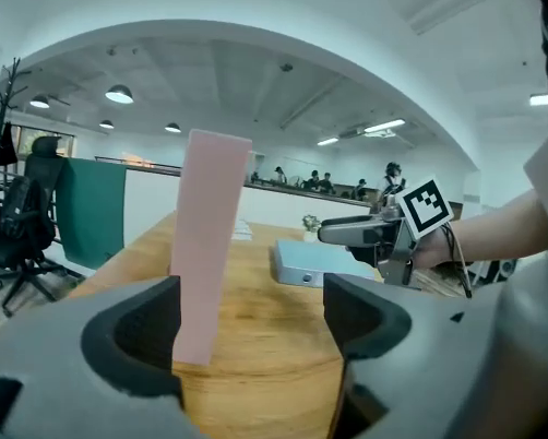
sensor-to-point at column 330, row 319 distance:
0.08 meters.
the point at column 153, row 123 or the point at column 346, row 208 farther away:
The point at column 153, row 123.
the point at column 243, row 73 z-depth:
2.98 meters.
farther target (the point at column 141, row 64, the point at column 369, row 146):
The point at column 369, row 146.
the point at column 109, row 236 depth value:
0.81 meters.
